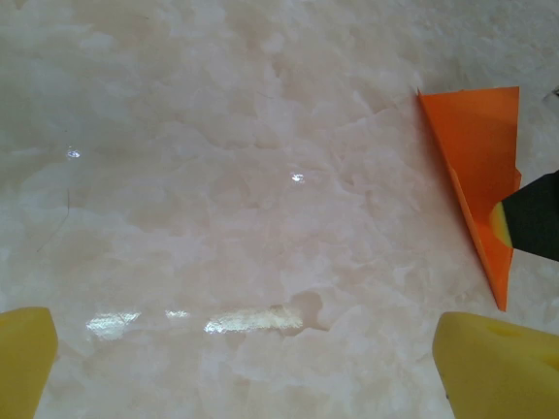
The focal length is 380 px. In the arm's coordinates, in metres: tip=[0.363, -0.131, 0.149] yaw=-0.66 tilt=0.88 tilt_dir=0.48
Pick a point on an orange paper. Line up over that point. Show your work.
Orange paper: at (474, 123)
Spot straight below the gripper: (131, 321)
Gap right in the picture ≈ 0.276 m
Gap up in the picture ≈ 0.169 m
Picture right, in the arm's axes = (cos(yaw), sin(yaw)) = (cos(-0.66), sin(-0.66)) = (0.790, -0.613)
Picture up, in the arm's axes = (-sin(yaw), cos(yaw)) = (0.613, 0.790)
Move = gap right × picture right + gap up × picture up = 0.276 × (0.790, -0.613) + 0.169 × (0.613, 0.790) = (0.322, -0.036) m
New position = tip + move = (0.363, -0.131) + (0.322, -0.036) = (0.685, -0.167) m
Distance to move = √(0.322² + (-0.036)²) = 0.324 m
Lined up before moving (within 0.02 m)? 0.324 ≥ 0.02, so no
